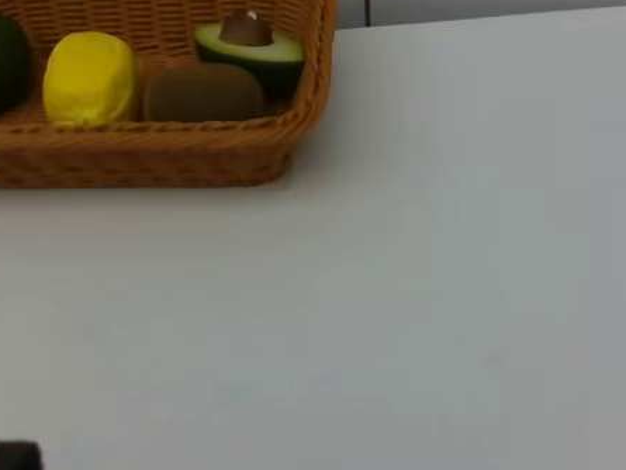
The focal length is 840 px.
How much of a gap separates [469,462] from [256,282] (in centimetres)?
16.6

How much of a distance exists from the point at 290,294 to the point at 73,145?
157 mm

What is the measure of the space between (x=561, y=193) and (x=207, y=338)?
0.24 m

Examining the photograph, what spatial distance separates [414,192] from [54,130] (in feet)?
0.74

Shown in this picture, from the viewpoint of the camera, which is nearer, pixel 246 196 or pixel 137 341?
pixel 137 341

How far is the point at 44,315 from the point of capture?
50.1 cm

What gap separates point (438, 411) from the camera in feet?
1.42

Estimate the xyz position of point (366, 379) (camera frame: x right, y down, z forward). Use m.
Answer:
(0.029, 0.077, 0.451)

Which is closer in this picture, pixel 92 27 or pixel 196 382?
pixel 196 382

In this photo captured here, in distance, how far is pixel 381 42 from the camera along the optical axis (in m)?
0.67

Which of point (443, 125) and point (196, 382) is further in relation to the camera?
point (443, 125)

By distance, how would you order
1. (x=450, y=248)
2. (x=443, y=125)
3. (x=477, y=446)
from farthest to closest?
1. (x=443, y=125)
2. (x=450, y=248)
3. (x=477, y=446)

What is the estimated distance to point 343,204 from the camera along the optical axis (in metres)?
0.55

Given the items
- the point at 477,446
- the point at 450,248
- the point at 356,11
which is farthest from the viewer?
the point at 356,11

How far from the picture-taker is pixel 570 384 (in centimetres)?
43.9

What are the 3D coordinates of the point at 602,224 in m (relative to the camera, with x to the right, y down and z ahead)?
(0.175, -0.006, 0.515)

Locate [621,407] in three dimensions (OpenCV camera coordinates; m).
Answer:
(0.155, 0.087, 0.428)

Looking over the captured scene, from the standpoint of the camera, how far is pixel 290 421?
0.44m

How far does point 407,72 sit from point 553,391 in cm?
29.1

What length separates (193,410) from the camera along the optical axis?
44.7 cm

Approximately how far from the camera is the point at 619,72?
61.7 centimetres

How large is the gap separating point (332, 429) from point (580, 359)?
0.450ft

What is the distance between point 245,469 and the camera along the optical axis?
1.379 ft
